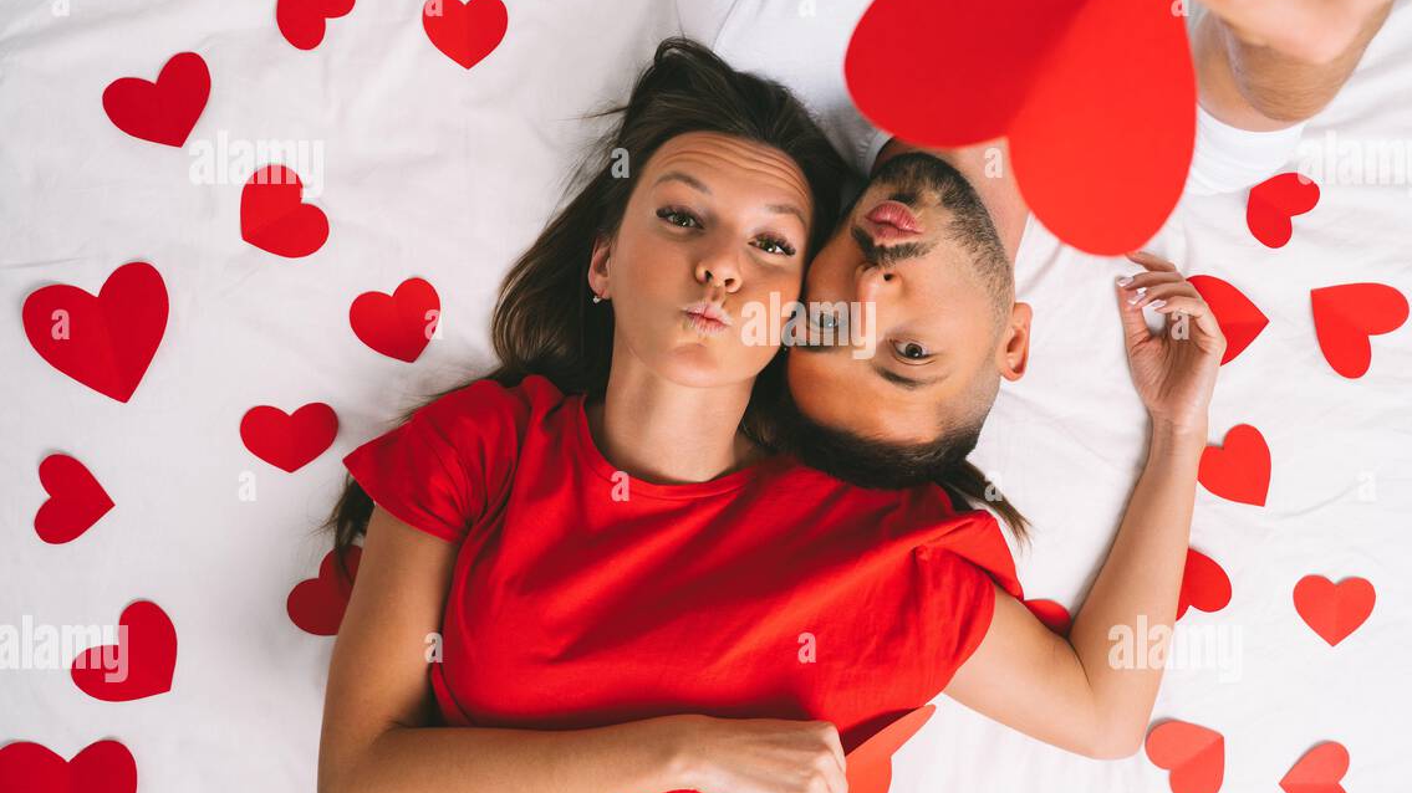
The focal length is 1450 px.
Operator: What is the direct line distance between the woman's red t-shirt near x=673, y=608 and the young woman near x=674, y=550 in m?
Robot: Measured point to point, the woman's red t-shirt near x=673, y=608 and the young woman near x=674, y=550 are 0.044 m apart.
Operator: Please report the distance between the lens and the young woman. I need it in m.
Robot: The scene depth at the young woman is 0.973 m.
